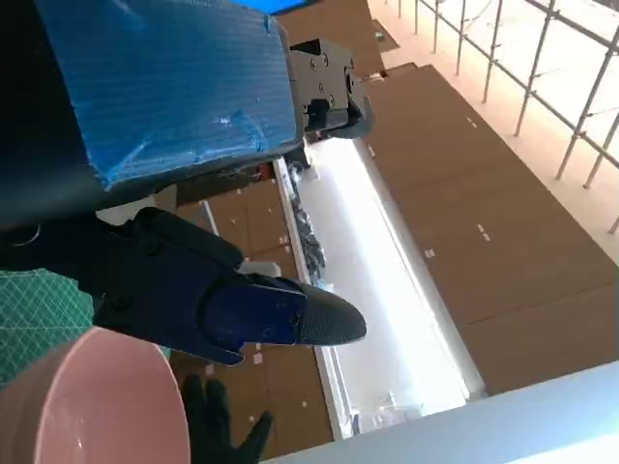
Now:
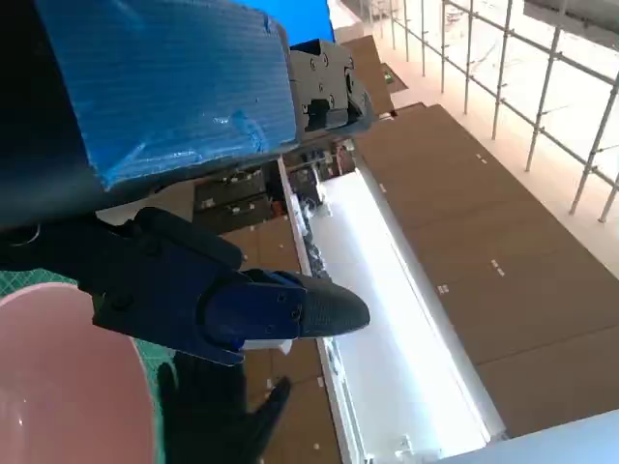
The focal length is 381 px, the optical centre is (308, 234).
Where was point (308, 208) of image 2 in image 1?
[295, 171]
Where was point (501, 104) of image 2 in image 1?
[494, 66]
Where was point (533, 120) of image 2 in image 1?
[525, 83]
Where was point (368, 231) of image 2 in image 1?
[357, 195]
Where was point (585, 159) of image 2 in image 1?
[574, 124]
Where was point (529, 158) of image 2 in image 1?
[519, 122]
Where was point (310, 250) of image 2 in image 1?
[298, 214]
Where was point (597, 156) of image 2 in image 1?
[586, 120]
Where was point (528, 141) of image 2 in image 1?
[519, 105]
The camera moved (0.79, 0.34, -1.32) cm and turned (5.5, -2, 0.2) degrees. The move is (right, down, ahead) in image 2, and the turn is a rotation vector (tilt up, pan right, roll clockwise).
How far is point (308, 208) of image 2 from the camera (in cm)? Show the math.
In image 1: (295, 171)
Lens distortion: small
Corrected for the turn = (295, 171) rotated by (-5.5, 2, -0.2) degrees = (308, 208)
Parallax in x = 308 - 308 = 0 px, too small to triangulate
Depth by eye ≈ 347.9 cm
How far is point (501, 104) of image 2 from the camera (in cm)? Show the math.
In image 1: (494, 66)
Lens distortion: small
Corrected for the turn = (494, 66) rotated by (-5.5, 2, -0.2) degrees = (503, 105)
Parallax in x = 503 - 501 = 2 px, too small to triangulate
Depth by eye ≈ 363.8 cm
